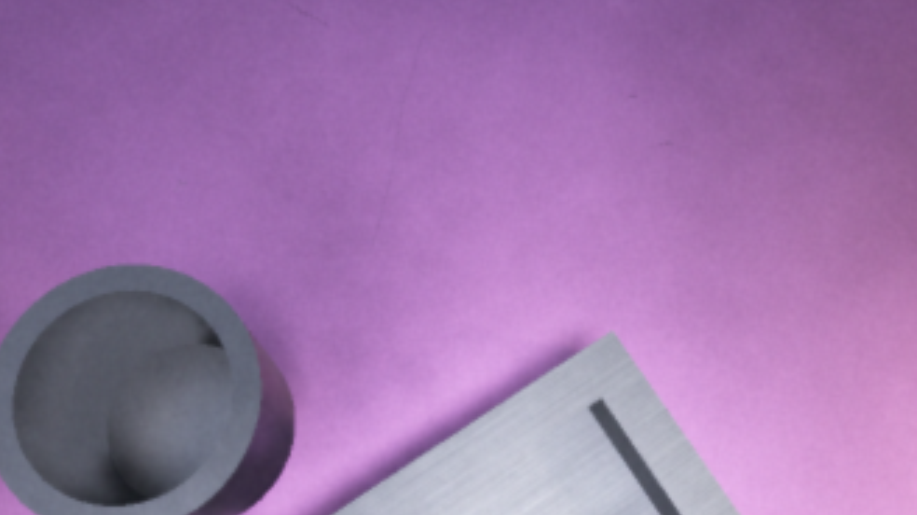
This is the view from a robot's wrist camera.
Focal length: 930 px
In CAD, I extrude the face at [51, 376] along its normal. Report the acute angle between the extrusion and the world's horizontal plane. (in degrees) 0
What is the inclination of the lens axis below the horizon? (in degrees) 74
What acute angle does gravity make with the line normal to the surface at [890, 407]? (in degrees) 0
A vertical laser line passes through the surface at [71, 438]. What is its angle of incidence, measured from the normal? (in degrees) 90
